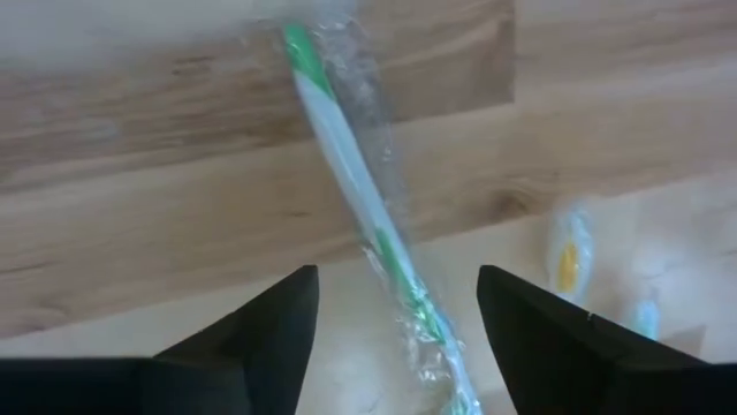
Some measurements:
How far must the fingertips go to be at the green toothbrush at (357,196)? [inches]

1.2 in

